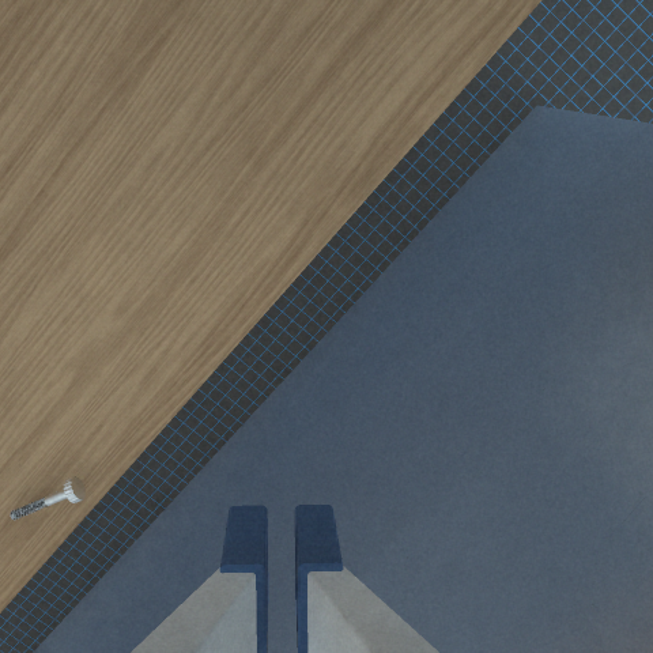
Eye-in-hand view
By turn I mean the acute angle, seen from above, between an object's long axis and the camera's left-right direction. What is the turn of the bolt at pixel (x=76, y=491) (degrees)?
25°
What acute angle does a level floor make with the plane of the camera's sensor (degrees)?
18°
